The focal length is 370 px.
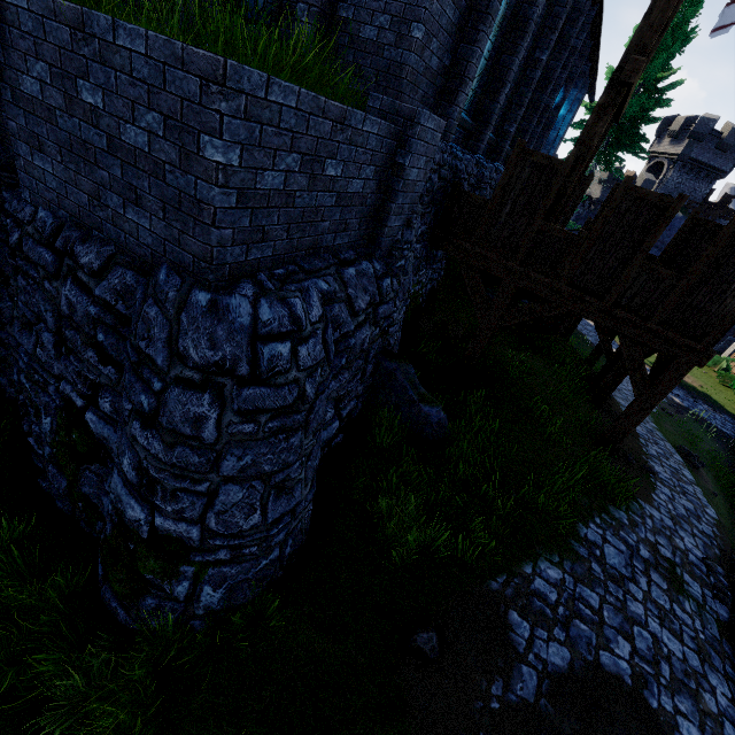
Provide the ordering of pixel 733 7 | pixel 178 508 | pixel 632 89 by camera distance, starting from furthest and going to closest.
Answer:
pixel 733 7 → pixel 632 89 → pixel 178 508

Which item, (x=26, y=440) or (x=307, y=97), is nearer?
(x=307, y=97)

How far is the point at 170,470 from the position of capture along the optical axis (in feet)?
13.0

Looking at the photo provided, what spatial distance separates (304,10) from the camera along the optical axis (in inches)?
251

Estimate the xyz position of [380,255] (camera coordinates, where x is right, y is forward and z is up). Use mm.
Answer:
(232, 6469, 1971)

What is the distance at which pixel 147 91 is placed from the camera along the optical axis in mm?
3264

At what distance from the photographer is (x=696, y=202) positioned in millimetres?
37938

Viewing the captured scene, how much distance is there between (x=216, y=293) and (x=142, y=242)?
1155 mm

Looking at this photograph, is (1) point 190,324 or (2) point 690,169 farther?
(2) point 690,169

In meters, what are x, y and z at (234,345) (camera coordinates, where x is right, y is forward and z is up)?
(-1.30, 3.62, 0.22)

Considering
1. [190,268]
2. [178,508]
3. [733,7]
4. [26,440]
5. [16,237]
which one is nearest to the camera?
[190,268]

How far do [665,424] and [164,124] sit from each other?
19116mm

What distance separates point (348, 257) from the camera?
5.75 metres

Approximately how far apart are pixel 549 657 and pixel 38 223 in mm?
8804

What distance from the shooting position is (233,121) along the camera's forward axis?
122 inches

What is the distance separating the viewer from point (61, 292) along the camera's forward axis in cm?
470

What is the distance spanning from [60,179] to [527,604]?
325 inches

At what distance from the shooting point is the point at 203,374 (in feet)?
12.1

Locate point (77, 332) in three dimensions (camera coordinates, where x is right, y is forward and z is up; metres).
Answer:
(-3.77, 4.77, 0.45)

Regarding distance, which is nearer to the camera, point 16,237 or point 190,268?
point 190,268

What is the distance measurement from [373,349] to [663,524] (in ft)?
22.4

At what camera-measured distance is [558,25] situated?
1087 cm

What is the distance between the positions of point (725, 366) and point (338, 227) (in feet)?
120
